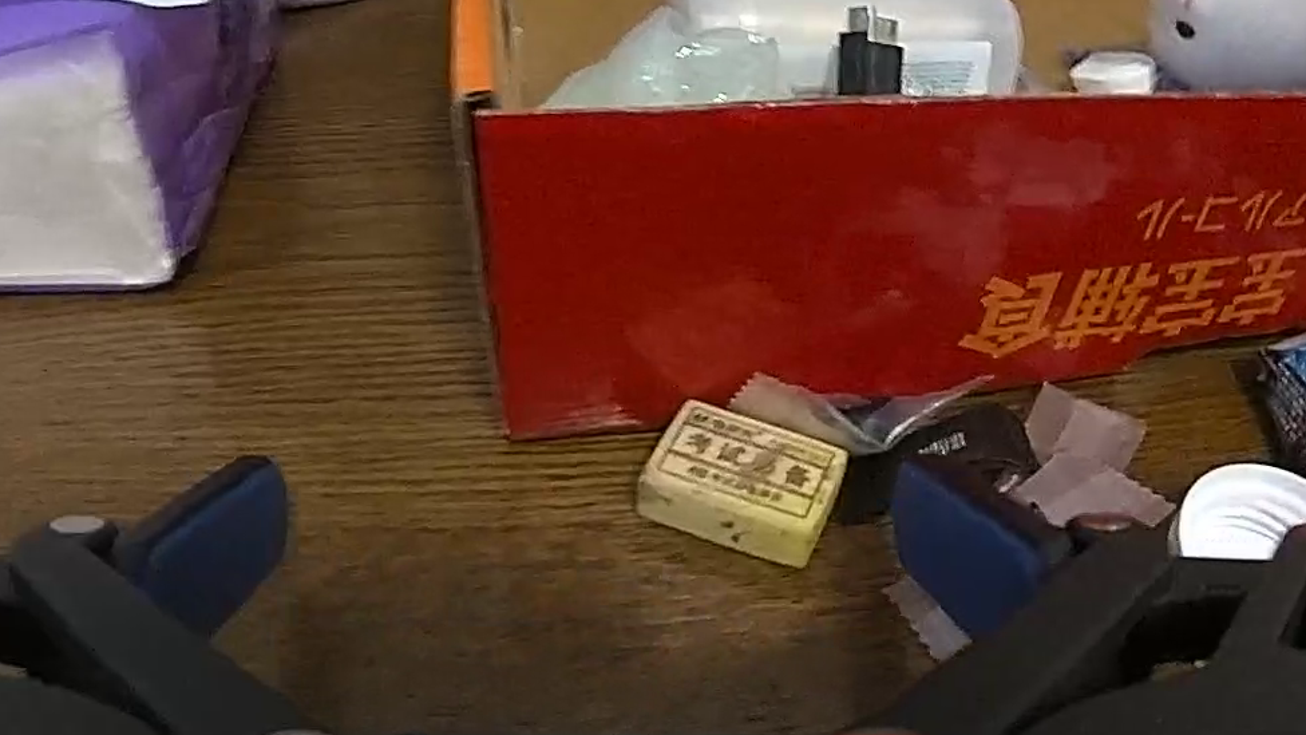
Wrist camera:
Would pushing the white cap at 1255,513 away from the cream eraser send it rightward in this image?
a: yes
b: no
a
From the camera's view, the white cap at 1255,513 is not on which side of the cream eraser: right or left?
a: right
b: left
b
